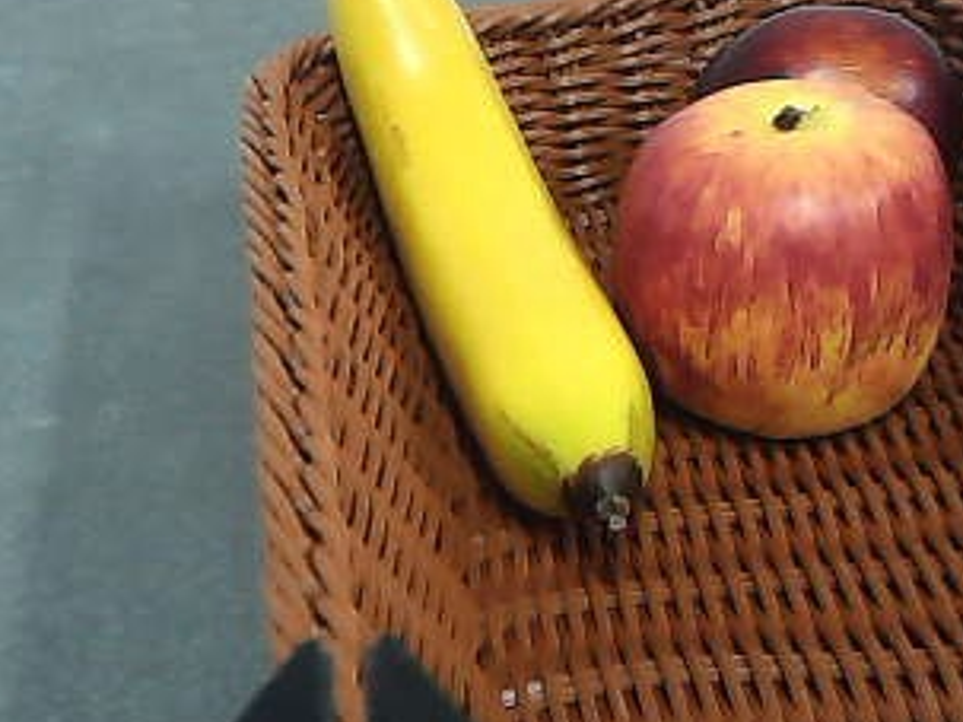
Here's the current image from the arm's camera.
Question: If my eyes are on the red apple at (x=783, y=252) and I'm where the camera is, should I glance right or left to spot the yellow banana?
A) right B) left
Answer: B)

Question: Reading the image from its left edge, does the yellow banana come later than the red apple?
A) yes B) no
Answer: B)

